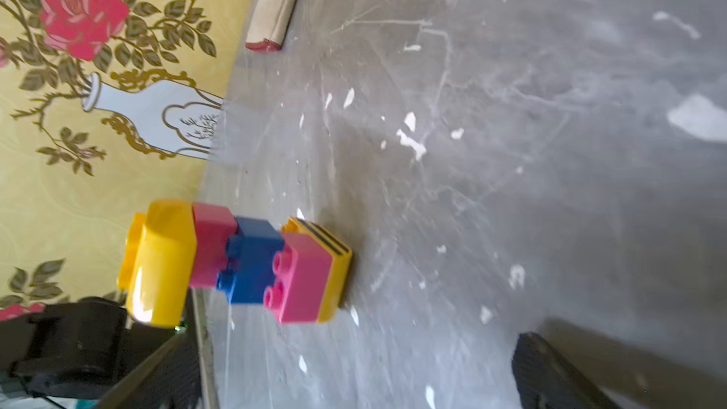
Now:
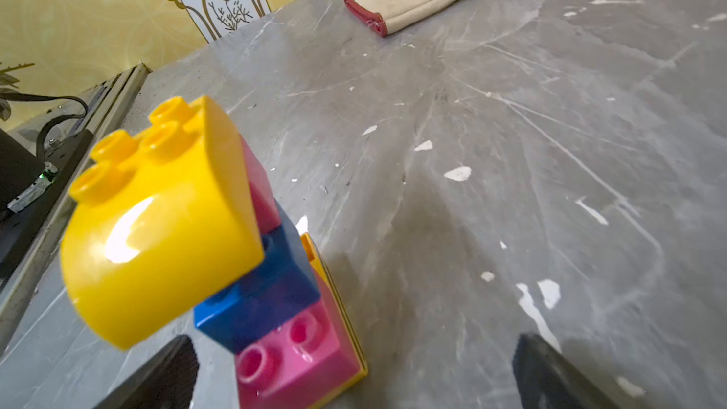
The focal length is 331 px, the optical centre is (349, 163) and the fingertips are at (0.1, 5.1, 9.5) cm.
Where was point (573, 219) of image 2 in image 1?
[406, 63]
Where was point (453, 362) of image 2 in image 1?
[387, 209]
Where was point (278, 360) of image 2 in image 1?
[281, 287]
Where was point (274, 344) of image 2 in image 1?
[278, 282]
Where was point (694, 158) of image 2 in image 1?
out of view
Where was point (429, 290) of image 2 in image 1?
[363, 183]
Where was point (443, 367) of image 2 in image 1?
[384, 217]
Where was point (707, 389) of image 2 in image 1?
[487, 95]
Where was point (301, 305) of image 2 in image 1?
[275, 252]
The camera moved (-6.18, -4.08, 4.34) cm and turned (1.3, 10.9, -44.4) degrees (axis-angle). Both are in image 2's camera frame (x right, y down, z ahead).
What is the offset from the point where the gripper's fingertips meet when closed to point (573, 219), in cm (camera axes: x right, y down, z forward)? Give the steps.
In image 1: (406, 63)
Lens distortion: small
With the camera's turn undone = (406, 63) rotated by (-1.3, -10.9, 44.4) degrees = (397, 117)
Disparity in x = 397 - 573 = -176 px
Pixels from centre = 397 - 349 = 48 px
Depth = (focal length * move right - pixels from centre * move ahead) / disparity = (331 * (-6.18) - 48 * 4.34) / (-176) = (-2045.58 - 208.32) / (-176) = -2253.9 / (-176) = 12.8 cm
Right of the camera ~ 8.7 cm
Down from the camera ~ 2.0 cm
From the fingertips = (right, down, depth) - fingertips = (8.7, 2.0, 12.8) - (0.1, 5.1, 9.5) = (8.6, -3.1, 3.3) cm
If I closed now, would that point be between the fingertips? no
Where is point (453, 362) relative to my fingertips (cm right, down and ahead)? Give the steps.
In image 1: (387, 209)
Lens distortion: small
With the camera's turn undone = (387, 209) rotated by (-1.3, -10.9, 44.4) degrees = (284, 206)
Disparity in x = 284 - 453 = -169 px
Pixels from centre = 284 - 349 = -65 px
Depth = (focal length * move right - pixels from centre * move ahead) / disparity = (331 * (-6.18) - (-65) * 4.34) / (-169) = (-2045.58 - (-282.1)) / (-169) = -1763.48 / (-169) = 10.4 cm
Right of the camera ~ 3.3 cm
Down from the camera ~ 5.8 cm
From the fingertips = (right, down, depth) - fingertips = (3.3, 5.8, 10.4) - (0.1, 5.1, 9.5) = (3.2, 0.7, 0.9) cm
If I closed now, would that point be between the fingertips? maybe
